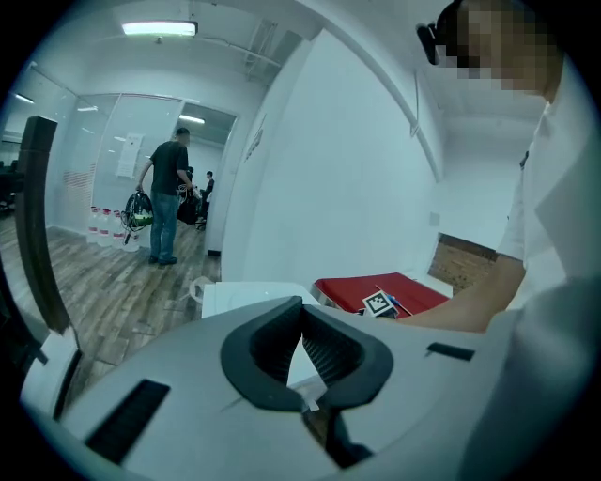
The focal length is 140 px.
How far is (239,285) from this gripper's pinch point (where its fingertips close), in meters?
0.287

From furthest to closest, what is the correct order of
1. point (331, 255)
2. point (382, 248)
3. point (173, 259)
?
point (173, 259)
point (382, 248)
point (331, 255)

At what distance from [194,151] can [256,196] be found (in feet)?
15.958

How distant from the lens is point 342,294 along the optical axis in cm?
64.1

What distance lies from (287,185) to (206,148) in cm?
483.7

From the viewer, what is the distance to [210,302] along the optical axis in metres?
0.254

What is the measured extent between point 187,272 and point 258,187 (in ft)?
5.775

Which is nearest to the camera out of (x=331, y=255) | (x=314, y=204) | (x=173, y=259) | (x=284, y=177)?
(x=284, y=177)

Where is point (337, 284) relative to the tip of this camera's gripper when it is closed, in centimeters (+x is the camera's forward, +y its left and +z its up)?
(62.9, -19.2, -20.7)

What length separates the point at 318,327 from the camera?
0.083 meters

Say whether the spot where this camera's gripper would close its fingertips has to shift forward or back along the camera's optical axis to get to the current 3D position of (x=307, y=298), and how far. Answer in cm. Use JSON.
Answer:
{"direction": "forward", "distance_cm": 28.4}

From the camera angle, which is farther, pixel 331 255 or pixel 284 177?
pixel 331 255

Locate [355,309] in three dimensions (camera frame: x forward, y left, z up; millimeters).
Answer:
(543, -232, -311)

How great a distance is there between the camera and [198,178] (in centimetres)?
364.5

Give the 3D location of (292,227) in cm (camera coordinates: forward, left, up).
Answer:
(57.7, 3.5, 3.6)

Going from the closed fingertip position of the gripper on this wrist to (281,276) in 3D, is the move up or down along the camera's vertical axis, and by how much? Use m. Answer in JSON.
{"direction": "down", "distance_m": 0.126}

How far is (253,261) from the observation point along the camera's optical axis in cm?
53.1

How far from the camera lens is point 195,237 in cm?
268.4

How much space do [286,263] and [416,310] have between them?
29.32 inches

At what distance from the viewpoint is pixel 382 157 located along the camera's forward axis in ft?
2.469

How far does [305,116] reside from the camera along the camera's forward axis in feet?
1.516

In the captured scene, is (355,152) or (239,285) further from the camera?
(355,152)

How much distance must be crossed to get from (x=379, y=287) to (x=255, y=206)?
87.5 centimetres

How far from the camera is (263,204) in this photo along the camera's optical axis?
490mm

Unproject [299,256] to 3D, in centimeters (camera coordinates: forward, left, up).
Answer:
(63.6, 0.8, -9.2)

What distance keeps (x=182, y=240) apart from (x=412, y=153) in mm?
3708
